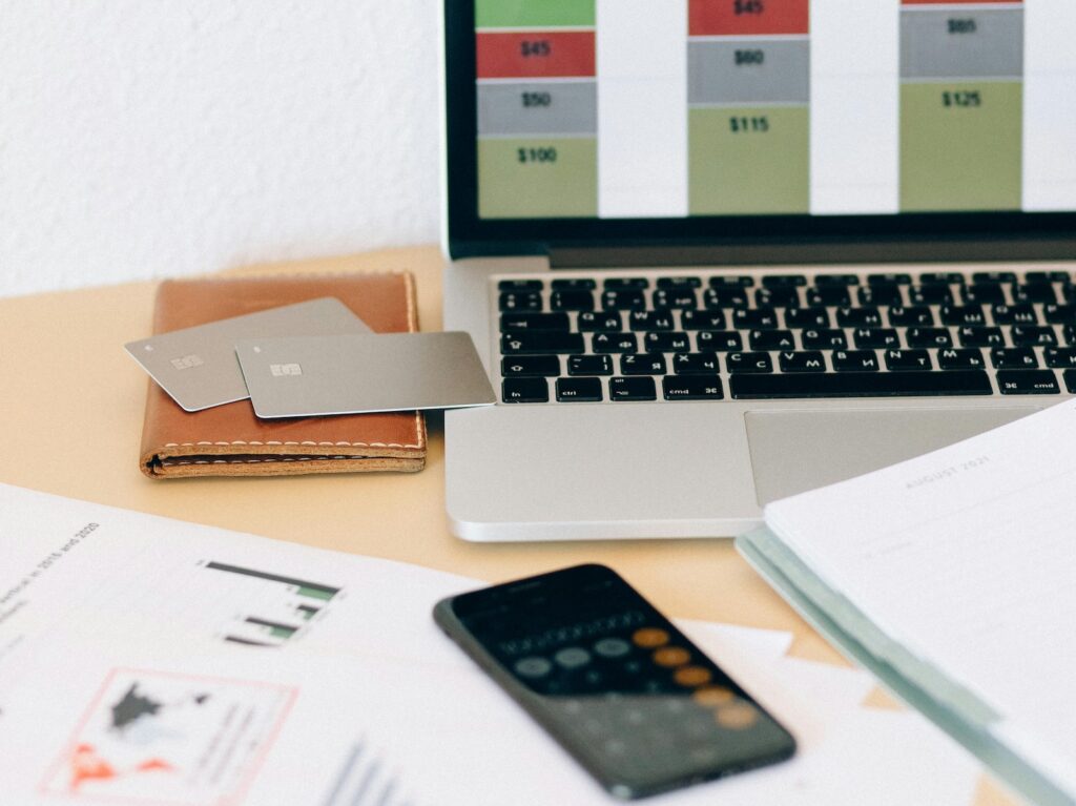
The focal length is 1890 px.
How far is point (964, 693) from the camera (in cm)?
52.4
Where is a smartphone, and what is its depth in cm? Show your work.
Location: (615, 681)
Endpoints: (450, 597), (763, 765)
Apparent span = √((763 - 450)² + (765 - 597)²) = 355 px
Real span ≈ 10.1 cm
Distance from the camera = focal length · real span / apparent span = 1890 · 10.1 / 355 = 53.8 cm
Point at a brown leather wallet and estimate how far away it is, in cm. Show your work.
Location: (278, 438)
Endpoints: (145, 416), (416, 328)
Apparent span = √((416 - 145)² + (416 - 328)²) = 285 px
Real span ≈ 9.9 cm
Distance from the camera = focal length · real span / apparent span = 1890 · 9.9 / 285 = 65.7 cm
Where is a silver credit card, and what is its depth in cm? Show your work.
Location: (363, 373)
Endpoints: (244, 375), (485, 373)
Apparent span = √((485 - 244)² + (375 - 373)²) = 241 px
Real span ≈ 8.7 cm
Distance from the camera = focal length · real span / apparent span = 1890 · 8.7 / 241 = 68.2 cm
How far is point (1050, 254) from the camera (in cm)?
74.8
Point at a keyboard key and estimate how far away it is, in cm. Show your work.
Location: (860, 385)
Endpoints: (730, 387), (989, 383)
Apparent span = √((989 - 730)² + (387 - 383)²) = 259 px
Real span ≈ 9.1 cm
Distance from the camera = focal length · real span / apparent span = 1890 · 9.1 / 259 = 66.4 cm
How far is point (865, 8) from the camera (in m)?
0.74
